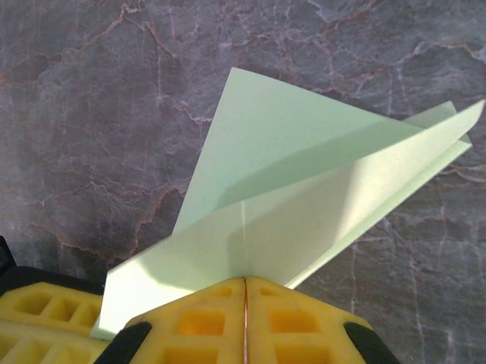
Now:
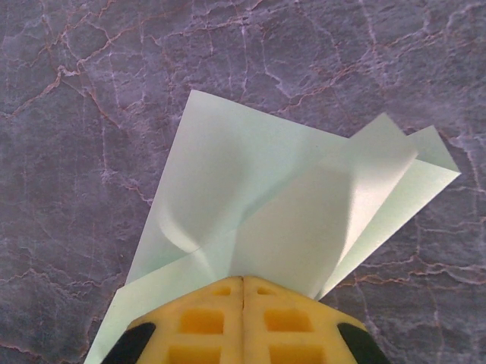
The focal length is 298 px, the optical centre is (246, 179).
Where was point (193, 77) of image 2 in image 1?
[241, 8]
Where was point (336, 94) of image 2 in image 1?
[371, 17]
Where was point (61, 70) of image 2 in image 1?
[124, 7]
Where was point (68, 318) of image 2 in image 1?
[121, 222]
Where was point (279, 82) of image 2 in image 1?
[319, 8]
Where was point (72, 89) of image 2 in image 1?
[133, 25]
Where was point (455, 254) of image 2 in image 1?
[465, 156]
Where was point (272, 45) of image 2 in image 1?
out of view
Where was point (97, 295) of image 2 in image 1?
[147, 202]
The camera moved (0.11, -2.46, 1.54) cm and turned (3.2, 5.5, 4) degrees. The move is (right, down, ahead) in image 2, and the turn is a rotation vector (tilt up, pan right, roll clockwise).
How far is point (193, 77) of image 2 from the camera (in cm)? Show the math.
In image 1: (241, 8)
Lens distortion: small
Without the rotation = (241, 8) rotated by (-3.2, -5.5, -4) degrees = (202, 30)
Disparity in y = 30 - 77 = -47 px
Pixels from centre = 30 - 179 = -149 px
Depth = (focal length × move down - pixels from centre × move ahead) / disparity = (298 × (-2.46) - (-149) × 1.54) / (-47) = (-733.08 - (-229.46)) / (-47) = -503.62 / (-47) = 10.7 cm
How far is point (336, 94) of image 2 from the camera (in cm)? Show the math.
In image 1: (371, 17)
Lens distortion: small
Without the rotation = (371, 17) rotated by (-3.2, -5.5, -4) degrees = (325, 36)
Disparity in y = 36 - 94 = -58 px
Pixels from centre = 36 - 179 = -143 px
Depth = (focal length × move down - pixels from centre × move ahead) / disparity = (298 × (-2.46) - (-143) × 1.54) / (-58) = (-733.08 - (-220.22)) / (-58) = -512.86 / (-58) = 8.8 cm
